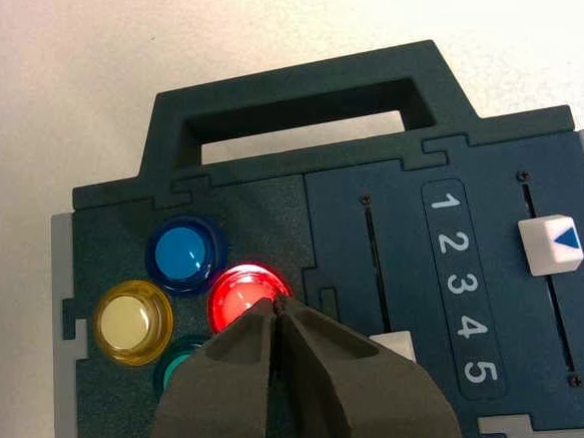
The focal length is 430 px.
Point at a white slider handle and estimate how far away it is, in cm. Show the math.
Position in the image: (551, 243)
Opposite edges: (544, 216), (559, 272)
Size in pixels = √((559 − 544)² + (272 − 216)²) = 58 px
Physical size ≈ 1.9 cm
Depth = focal length × physical size ÷ size in pixels = 430 × 1.9 ÷ 58 = 14.1 cm
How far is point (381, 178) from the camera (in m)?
0.160
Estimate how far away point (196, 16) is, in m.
0.288
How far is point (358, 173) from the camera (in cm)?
16.2
